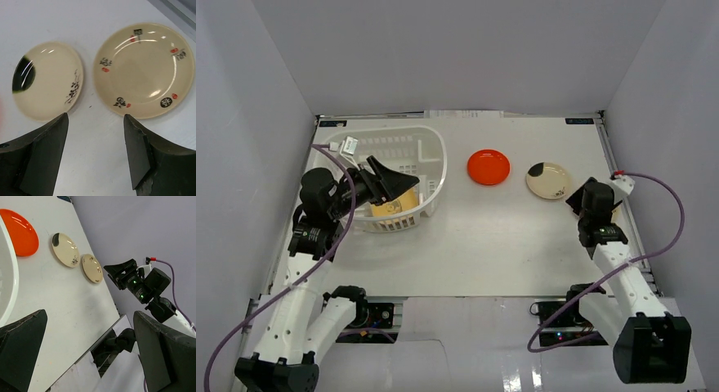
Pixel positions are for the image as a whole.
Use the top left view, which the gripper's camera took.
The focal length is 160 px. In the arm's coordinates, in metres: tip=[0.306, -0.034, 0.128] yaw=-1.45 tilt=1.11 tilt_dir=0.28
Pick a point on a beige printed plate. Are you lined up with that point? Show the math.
Beige printed plate: pixel (145, 69)
Where the gripper would land, going straight down: (120, 124)
Error right in the image ≈ 0.043 m
Error up in the image ≈ 0.085 m
Image right, in the arm's axes = (cos(yaw), sin(yaw)) = (cos(-1.45), sin(-1.45)) = (0.121, -0.993)
Image up, in the arm's axes = (-sin(yaw), cos(yaw)) = (0.993, 0.121)
Move = error right × image right + error up × image up = 0.043 × (0.121, -0.993) + 0.085 × (0.993, 0.121) = (0.090, -0.032) m
New position = tip + move = (0.306, -0.034) + (0.090, -0.032) = (0.396, -0.066) m
Distance to move = √(0.090² + (-0.032)²) = 0.096 m
Lined up (within 0.02 m)? 0.096 ≥ 0.02, so no
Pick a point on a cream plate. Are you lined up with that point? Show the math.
Cream plate: pixel (47, 85)
Where the gripper would land, going straight down: (120, 124)
Error right in the image ≈ -0.136 m
Error up in the image ≈ 0.072 m
Image right, in the arm's axes = (cos(yaw), sin(yaw)) = (cos(-1.45), sin(-1.45)) = (0.121, -0.993)
Image up, in the arm's axes = (-sin(yaw), cos(yaw)) = (0.993, 0.121)
Move = error right × image right + error up × image up = -0.136 × (0.121, -0.993) + 0.072 × (0.993, 0.121) = (0.055, 0.144) m
New position = tip + move = (0.306, -0.034) + (0.055, 0.144) = (0.361, 0.110) m
Distance to move = √(0.055² + 0.144²) = 0.154 m
Lined up (within 0.02 m)? 0.154 ≥ 0.02, so no
